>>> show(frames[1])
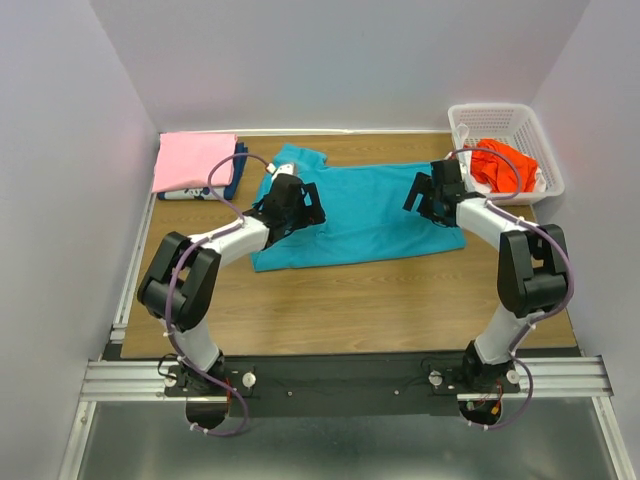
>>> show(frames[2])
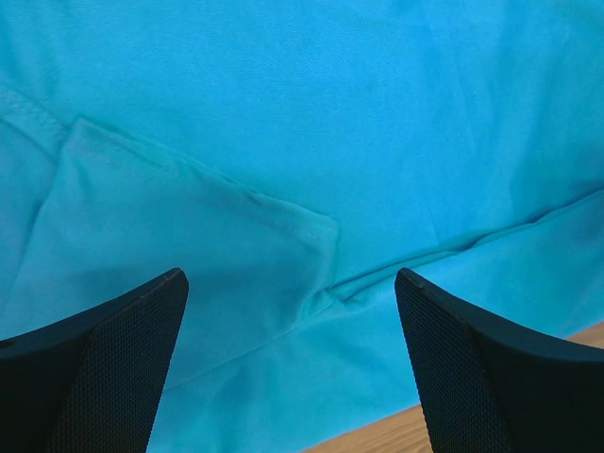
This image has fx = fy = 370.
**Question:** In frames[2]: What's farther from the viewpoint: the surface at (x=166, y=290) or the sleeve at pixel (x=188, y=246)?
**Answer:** The sleeve at pixel (x=188, y=246)

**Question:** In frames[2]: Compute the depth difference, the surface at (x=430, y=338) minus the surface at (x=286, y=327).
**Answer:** -106 millimeters

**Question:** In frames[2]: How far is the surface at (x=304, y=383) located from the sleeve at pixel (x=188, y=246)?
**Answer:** 107 millimeters

